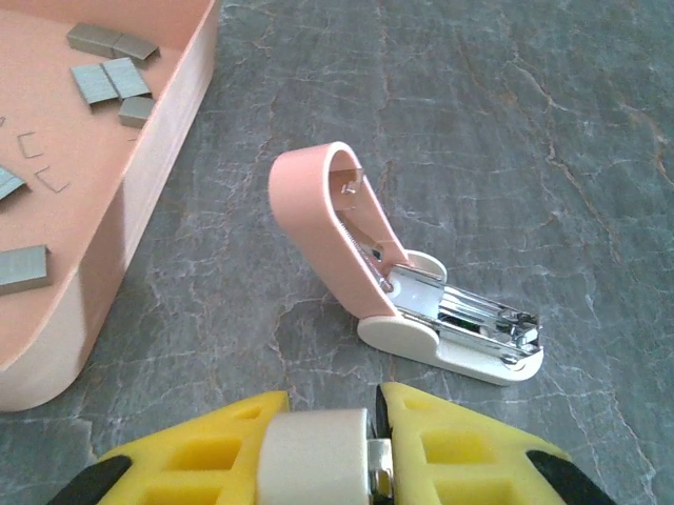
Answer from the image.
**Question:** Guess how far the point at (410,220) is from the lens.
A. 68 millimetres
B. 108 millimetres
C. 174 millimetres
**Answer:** C.

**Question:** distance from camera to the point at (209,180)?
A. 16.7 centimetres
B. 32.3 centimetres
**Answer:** A.

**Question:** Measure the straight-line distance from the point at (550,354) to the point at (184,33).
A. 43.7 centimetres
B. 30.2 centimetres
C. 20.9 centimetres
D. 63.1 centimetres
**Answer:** C.

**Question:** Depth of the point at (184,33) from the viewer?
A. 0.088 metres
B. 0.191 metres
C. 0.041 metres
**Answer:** B.

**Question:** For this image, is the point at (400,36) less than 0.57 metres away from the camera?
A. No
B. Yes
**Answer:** B.

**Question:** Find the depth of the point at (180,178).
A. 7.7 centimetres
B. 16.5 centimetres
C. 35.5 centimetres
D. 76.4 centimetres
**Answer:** B.

